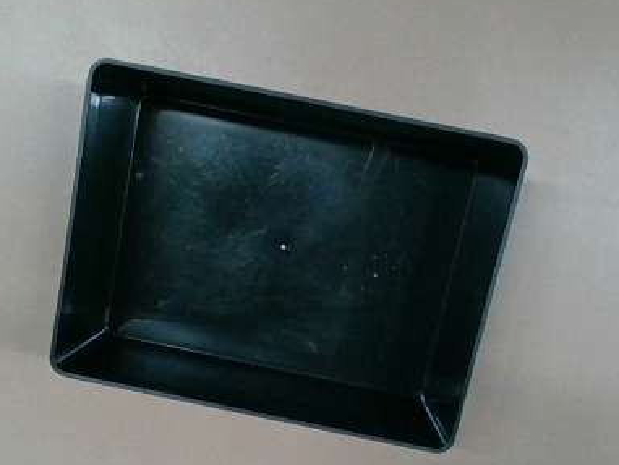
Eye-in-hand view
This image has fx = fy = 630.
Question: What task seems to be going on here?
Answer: None is clear; no action is visible.

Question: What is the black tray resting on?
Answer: A plain, light beige-grey surface.

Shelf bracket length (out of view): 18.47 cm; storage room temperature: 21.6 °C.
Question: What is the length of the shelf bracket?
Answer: The shelf bracket is 18.47 cm long.

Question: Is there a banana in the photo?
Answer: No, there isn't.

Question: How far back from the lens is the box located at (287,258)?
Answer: It's 560 mm away.

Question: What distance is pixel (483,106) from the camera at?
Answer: Around 549 mm.

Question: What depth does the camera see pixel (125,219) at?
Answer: Estimated at 560 mm.

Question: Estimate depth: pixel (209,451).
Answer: It's roughly 574 mm from the lens.

